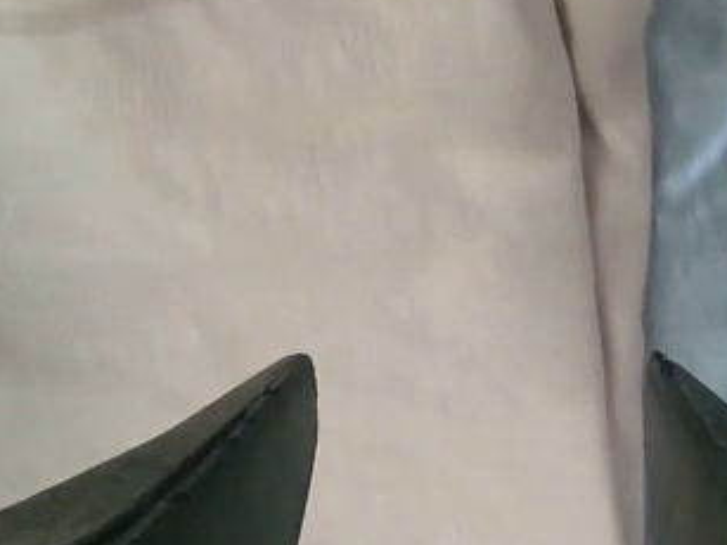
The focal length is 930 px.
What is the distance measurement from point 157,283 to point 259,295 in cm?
2.7

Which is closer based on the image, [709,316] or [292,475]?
[292,475]

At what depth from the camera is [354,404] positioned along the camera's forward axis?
250 mm

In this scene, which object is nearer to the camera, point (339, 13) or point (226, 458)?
point (226, 458)

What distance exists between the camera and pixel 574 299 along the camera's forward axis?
21.0cm

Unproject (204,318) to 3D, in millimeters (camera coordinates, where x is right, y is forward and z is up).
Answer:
(-40, 251, -12)

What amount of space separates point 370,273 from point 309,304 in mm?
20

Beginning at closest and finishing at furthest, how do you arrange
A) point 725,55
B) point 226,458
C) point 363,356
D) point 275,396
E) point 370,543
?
point 226,458
point 275,396
point 725,55
point 363,356
point 370,543

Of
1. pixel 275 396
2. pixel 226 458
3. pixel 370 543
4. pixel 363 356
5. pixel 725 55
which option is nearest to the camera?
pixel 226 458

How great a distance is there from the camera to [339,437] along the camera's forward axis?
256 millimetres

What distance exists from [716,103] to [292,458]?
0.363 feet

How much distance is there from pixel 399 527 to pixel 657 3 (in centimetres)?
16.1

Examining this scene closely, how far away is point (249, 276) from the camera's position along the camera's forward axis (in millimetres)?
240

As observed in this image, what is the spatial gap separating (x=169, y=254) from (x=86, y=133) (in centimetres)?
3.6

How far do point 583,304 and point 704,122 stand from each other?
51mm

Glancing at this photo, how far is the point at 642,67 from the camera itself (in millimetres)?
179

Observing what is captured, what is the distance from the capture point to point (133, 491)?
9.5 cm

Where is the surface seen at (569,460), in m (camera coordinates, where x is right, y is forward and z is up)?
(0.053, 0.235, -0.048)

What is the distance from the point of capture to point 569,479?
9.37 inches

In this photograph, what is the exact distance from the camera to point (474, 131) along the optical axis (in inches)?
7.82

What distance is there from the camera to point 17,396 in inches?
11.29

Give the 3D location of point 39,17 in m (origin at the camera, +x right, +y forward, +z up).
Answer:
(-0.070, 0.214, 0.055)

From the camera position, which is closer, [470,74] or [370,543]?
[470,74]
